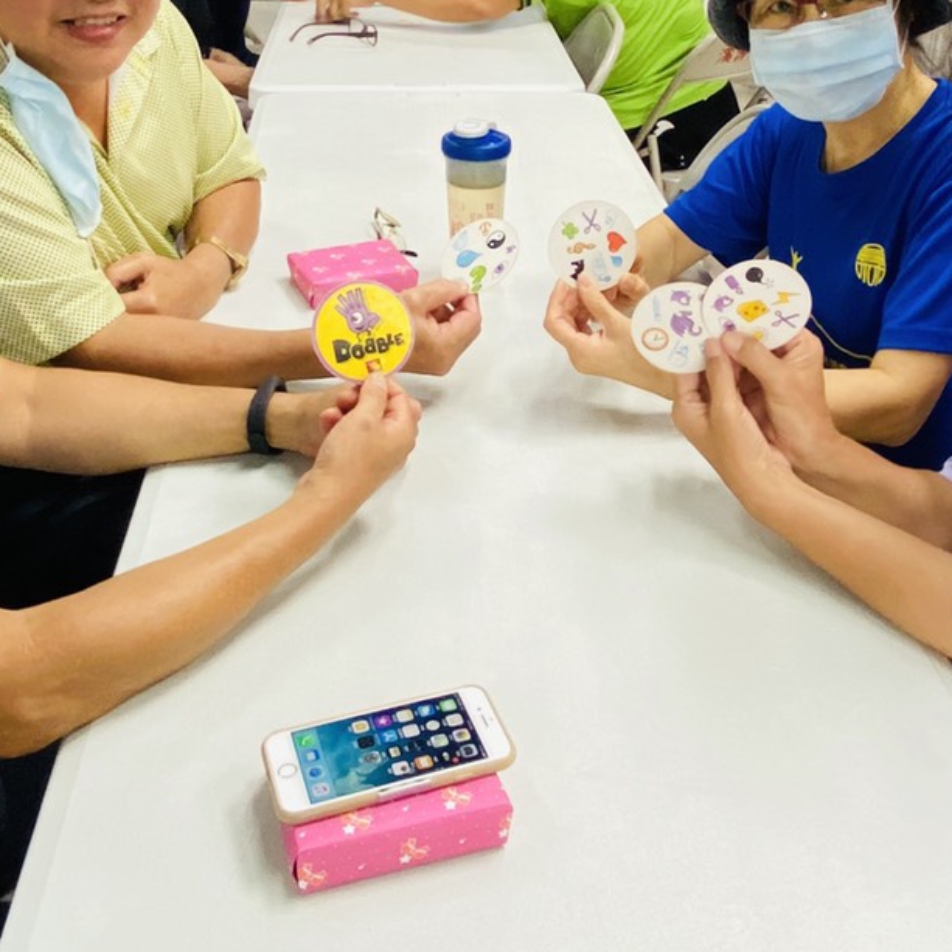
In this picture, how far from the camera is the pink gift box seen at (398,833)? Tell me briefly.
Roughly 0.782 m from the viewpoint.
please estimate depth for the point at (370,651)
Answer in a sentence.
The camera is 0.938 m from the point at (370,651).
Compute the depth of the white smartphone seen at (384,752) in camera coordinates. Tell me briefly.
0.822 m.
what is distance between the pink gift box seen at (398,833) and the white smartphone seen at (384,752)
Answer in a sentence.
That's roughly 0.052 m.
Could you estimate how far the point at (802,862) is from the camera? Answer in a sentence.
The depth is 0.800 m.
What is the depth value of the point at (375,805)? Answer in a sentence.
I'd say 0.796 m.
Range to the point at (892,698)? Tell me briefly.
Roughly 0.915 m.
